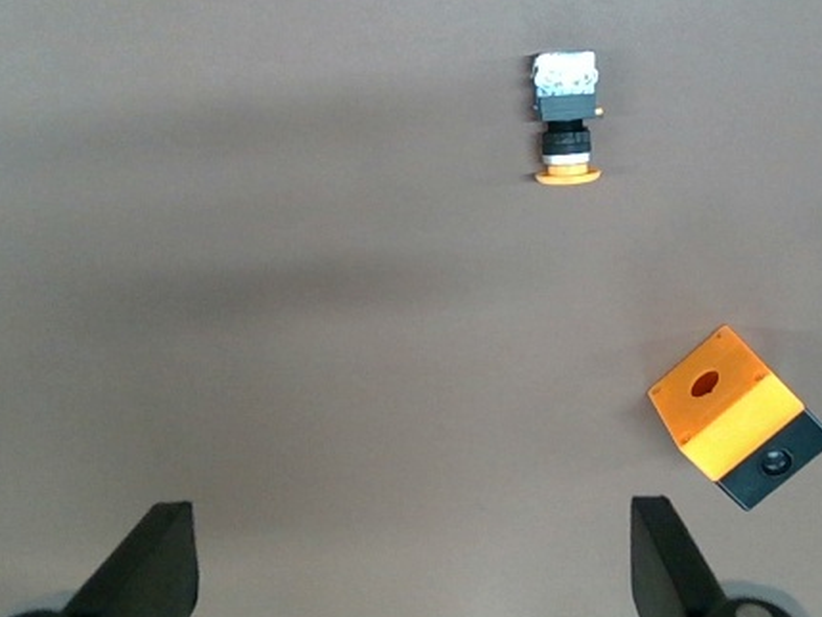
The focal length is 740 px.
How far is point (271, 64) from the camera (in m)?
0.44
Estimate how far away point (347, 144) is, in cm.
45.5
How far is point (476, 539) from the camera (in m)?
0.54
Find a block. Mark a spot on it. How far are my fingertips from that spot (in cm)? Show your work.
Where the fingertips would meet: pixel (413, 512), depth: about 16.4 cm
Block: pixel (732, 416), depth: about 43.0 cm
Forward = object depth - fingertip depth = 43.0 - 16.4 = 26.6 cm
Right of the fingertips: about 16.8 cm
Down from the fingertips: about 4.2 cm
Distance = sqrt(forward^2 + right^2 + down^2) = sqrt(26.6^2 + 16.8^2 + 4.2^2) = 31.7 cm
